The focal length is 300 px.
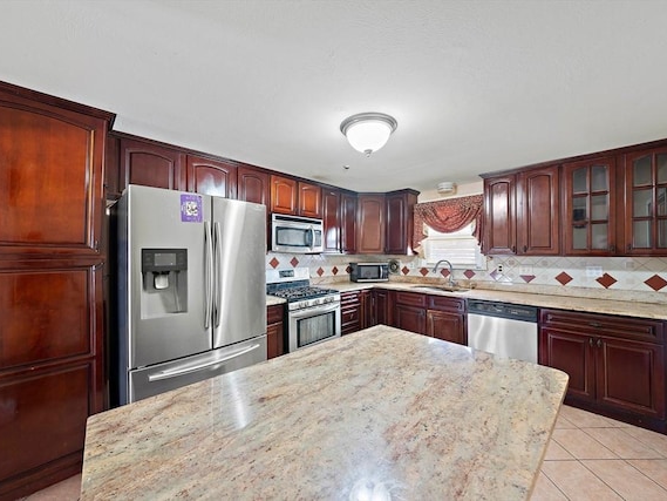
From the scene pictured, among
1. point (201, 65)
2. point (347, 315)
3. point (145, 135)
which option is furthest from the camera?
point (347, 315)

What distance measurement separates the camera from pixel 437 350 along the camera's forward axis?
143 centimetres

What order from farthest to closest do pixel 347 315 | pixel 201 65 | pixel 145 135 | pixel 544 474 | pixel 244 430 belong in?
pixel 347 315, pixel 145 135, pixel 544 474, pixel 201 65, pixel 244 430

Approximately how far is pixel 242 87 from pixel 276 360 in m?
1.41

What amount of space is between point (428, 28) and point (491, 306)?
2.59 meters

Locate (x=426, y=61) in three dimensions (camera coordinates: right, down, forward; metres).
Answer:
(0.43, -0.87, 1.36)

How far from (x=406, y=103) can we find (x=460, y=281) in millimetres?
2701

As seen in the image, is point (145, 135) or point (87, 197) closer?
point (87, 197)

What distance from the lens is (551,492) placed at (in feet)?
5.49

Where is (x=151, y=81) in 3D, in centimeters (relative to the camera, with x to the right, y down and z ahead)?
(-93, -87, 156)

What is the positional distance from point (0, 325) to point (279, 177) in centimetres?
234

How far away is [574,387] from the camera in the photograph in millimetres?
2487

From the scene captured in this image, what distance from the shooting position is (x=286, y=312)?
291 cm

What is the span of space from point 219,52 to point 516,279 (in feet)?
11.5

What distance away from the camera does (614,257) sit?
2.68 metres

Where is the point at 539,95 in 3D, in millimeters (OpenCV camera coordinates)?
(1160, -868, 1652)

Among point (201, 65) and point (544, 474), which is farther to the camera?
point (544, 474)

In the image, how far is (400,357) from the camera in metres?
1.34

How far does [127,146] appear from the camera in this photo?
2268mm

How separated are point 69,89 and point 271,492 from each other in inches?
84.7

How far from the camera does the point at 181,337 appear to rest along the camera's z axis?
2007 mm

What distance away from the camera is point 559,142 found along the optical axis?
2.35m

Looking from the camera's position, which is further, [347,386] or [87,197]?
[87,197]
